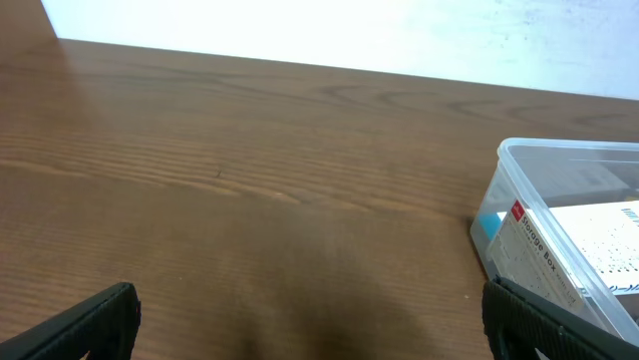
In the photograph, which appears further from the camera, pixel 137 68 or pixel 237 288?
pixel 137 68

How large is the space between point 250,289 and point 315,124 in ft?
0.825

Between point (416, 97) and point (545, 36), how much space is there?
0.223m

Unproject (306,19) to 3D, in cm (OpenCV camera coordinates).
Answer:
(-2.2, -26.6, 53.8)

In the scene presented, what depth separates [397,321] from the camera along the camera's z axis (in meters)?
0.244

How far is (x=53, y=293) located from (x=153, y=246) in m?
0.074

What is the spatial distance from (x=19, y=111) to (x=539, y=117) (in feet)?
2.413

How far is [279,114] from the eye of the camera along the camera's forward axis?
0.456m

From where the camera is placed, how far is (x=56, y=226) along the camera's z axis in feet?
0.954

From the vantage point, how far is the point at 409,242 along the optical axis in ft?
0.992

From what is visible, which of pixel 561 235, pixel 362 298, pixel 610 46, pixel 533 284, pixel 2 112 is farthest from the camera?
pixel 610 46

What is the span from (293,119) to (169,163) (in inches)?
6.70

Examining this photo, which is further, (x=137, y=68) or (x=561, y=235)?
(x=137, y=68)

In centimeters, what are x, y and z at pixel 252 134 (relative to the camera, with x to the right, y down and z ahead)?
(-8.6, -5.8, 41.6)

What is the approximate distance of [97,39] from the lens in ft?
2.008

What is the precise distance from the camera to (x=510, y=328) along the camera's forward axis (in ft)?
0.261

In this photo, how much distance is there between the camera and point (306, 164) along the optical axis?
0.377 m

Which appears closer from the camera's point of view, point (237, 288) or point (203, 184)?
point (237, 288)

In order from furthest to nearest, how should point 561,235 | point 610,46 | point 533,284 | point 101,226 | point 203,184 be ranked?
point 610,46 → point 203,184 → point 101,226 → point 533,284 → point 561,235

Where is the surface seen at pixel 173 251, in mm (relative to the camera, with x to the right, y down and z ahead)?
(-126, 61, 279)

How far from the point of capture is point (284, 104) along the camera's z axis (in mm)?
478

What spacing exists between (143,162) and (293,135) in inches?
6.94

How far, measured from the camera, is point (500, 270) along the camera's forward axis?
257 millimetres
